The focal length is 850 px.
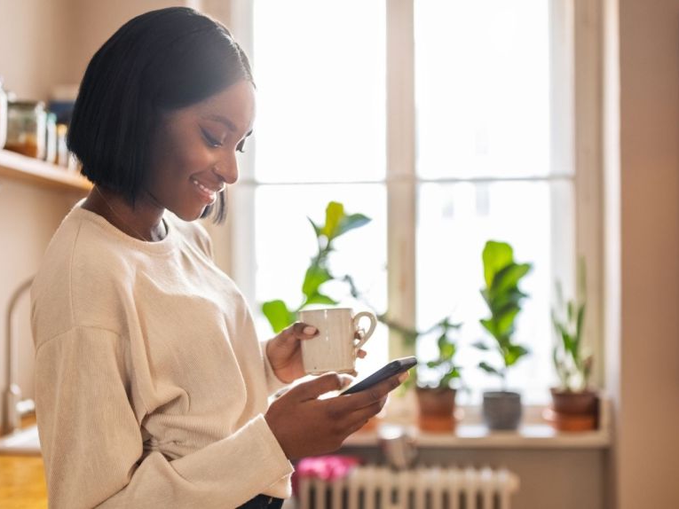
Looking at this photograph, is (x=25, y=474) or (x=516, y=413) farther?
(x=516, y=413)

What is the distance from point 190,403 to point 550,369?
224cm

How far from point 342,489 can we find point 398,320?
0.62 meters

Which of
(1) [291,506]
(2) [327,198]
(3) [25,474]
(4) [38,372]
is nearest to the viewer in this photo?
(4) [38,372]

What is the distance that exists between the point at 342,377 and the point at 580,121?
7.10 ft

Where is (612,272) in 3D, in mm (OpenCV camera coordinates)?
(861, 57, 2749)

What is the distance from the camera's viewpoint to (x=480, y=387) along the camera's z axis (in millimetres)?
3007

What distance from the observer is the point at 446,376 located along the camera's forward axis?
9.12 ft

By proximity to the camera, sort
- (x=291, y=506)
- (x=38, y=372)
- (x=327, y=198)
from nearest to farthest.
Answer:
(x=38, y=372)
(x=291, y=506)
(x=327, y=198)

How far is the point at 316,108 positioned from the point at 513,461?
4.61 ft

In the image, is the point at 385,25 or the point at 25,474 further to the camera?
the point at 385,25

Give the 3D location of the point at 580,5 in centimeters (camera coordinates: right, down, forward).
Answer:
(83, -86, 300)

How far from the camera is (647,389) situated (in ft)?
8.63

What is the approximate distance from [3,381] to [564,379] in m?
1.75

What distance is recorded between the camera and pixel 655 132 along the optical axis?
2.62 m

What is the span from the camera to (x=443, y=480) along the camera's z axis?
266 cm

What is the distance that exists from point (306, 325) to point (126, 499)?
0.39 metres

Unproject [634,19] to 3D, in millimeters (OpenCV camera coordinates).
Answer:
(891, -712, 2643)

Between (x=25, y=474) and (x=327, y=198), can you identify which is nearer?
(x=25, y=474)

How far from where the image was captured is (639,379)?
263 centimetres

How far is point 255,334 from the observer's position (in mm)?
1165

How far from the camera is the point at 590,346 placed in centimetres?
298

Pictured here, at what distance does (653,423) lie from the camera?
2629mm
